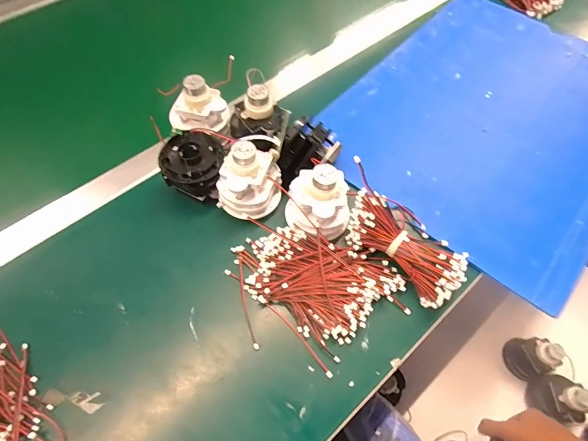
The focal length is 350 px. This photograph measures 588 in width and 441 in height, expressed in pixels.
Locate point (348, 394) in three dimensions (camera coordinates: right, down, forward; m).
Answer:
(0.050, 0.161, 0.312)

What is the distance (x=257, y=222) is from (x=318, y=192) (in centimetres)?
8.6

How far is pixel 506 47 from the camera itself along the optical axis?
22.86 inches

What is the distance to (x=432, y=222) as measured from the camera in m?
0.409

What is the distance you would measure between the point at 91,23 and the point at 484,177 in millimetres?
777

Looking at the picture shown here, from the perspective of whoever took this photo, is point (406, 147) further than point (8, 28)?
No

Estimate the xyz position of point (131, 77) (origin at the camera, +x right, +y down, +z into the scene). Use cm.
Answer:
(-42.0, -36.4, 90.7)

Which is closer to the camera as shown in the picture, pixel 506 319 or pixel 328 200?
pixel 328 200

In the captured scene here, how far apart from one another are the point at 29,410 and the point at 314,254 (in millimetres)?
290

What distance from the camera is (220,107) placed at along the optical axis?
408 millimetres

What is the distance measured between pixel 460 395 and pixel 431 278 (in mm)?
386

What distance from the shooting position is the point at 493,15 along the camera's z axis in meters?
0.618

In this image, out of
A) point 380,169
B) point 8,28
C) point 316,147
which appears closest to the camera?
point 316,147

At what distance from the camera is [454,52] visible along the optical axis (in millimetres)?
572

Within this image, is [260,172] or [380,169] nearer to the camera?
[260,172]

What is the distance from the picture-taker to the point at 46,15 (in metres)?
0.610

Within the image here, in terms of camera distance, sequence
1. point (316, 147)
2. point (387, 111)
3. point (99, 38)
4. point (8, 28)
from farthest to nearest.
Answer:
point (99, 38), point (8, 28), point (387, 111), point (316, 147)

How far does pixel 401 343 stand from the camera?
1.121 ft

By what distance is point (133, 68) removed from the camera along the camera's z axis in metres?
0.893

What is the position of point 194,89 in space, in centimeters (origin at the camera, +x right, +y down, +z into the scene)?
(-11.1, -14.4, 39.1)

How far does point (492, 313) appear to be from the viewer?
0.647 meters

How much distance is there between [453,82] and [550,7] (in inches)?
10.39

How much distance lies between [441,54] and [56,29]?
26.60 inches
